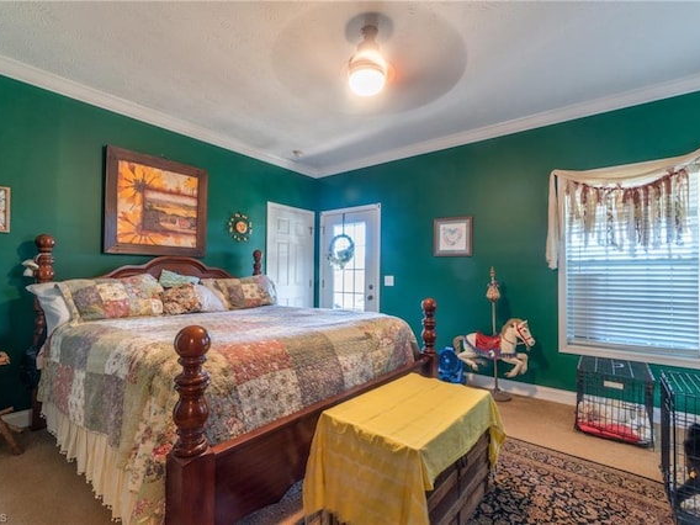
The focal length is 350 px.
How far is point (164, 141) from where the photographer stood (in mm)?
3499

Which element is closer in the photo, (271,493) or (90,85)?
(271,493)

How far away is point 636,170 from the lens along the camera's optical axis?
2942 mm

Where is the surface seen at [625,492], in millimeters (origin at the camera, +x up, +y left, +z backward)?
(-1264, -1515, -1907)

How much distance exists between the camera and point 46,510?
1702mm

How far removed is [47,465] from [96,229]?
1.84m

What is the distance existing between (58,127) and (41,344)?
1.74 meters

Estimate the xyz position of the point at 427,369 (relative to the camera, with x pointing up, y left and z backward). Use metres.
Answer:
(-0.81, -0.59, -2.64)

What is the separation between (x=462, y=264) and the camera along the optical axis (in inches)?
153

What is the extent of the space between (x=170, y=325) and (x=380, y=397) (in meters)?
1.42

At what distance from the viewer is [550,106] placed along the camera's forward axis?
3.23m

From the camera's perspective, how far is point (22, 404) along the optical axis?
8.68 feet

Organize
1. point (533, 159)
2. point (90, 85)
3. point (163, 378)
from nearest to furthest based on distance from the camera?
point (163, 378) < point (90, 85) < point (533, 159)

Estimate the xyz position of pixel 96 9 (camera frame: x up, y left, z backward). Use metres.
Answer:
(1.52, 1.52, -2.07)

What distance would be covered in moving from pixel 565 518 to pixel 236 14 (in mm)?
3285

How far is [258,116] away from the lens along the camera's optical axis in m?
3.45

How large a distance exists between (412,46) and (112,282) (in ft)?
9.18

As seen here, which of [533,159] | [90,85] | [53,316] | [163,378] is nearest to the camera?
[163,378]

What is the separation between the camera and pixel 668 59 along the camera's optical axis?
2.51 meters

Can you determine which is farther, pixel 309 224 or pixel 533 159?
pixel 309 224

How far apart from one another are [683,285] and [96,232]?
16.2ft

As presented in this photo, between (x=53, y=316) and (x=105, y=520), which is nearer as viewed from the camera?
(x=105, y=520)

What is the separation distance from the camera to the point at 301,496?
191cm
